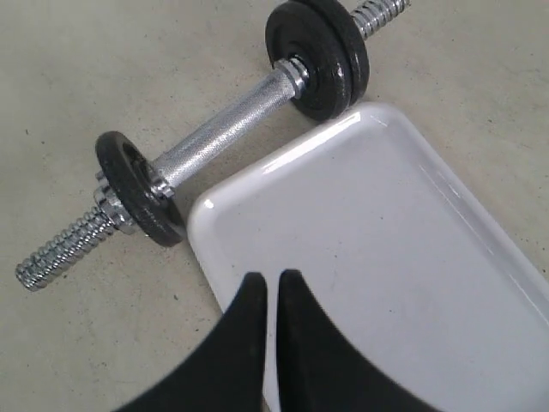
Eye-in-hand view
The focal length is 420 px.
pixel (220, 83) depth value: 15.4 inches
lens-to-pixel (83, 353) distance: 12.4 inches
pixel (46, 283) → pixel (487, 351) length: 11.8 inches
